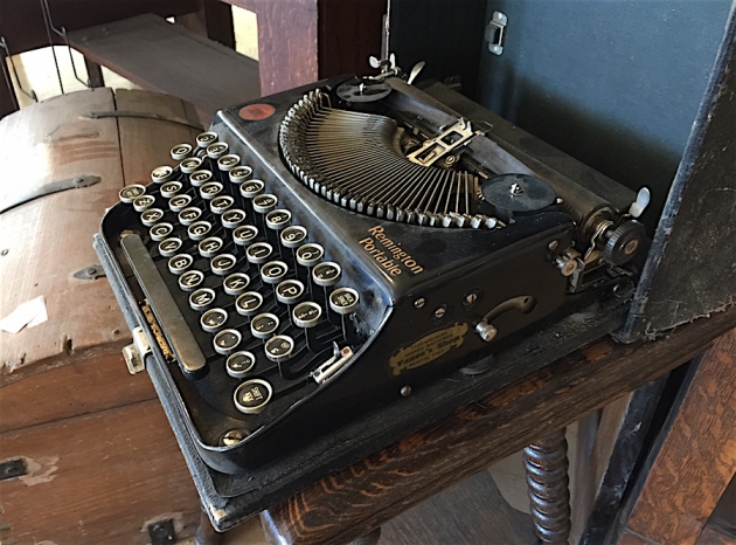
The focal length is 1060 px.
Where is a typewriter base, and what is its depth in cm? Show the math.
Location: (367, 430)
Opposite edges: (194, 477), (619, 323)
Size in the image = √((619 − 194)² + (477 − 323)²) = 452 px
Real size ≈ 25.9 cm
Depth = focal length × real size ÷ size in the image = 1060 × 25.9 ÷ 452 = 60.7 cm
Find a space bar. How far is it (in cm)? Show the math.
Location: (164, 305)
Opposite edges: (126, 235), (196, 371)
Size in the image = √((196 − 126)² + (371 − 235)²) = 153 px
Real size ≈ 9.3 cm
Depth = focal length × real size ÷ size in the image = 1060 × 9.3 ÷ 153 = 64.4 cm
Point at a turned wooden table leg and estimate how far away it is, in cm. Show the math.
Location: (549, 487)
Opposite edges: (546, 436), (553, 543)
Size in the image = √((553 − 546)² + (543 − 436)²) = 107 px
Real size ≈ 7.8 cm
Depth = focal length × real size ÷ size in the image = 1060 × 7.8 ÷ 107 = 77.3 cm
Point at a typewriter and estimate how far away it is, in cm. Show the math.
Location: (347, 260)
Opposite edges: (127, 311), (646, 194)
Size in the image = √((646 − 127)² + (311 − 194)²) = 532 px
Real size ≈ 32.0 cm
Depth = focal length × real size ÷ size in the image = 1060 × 32.0 ÷ 532 = 63.8 cm
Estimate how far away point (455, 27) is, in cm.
84.8
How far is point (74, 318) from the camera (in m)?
0.810
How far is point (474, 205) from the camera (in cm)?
64.6
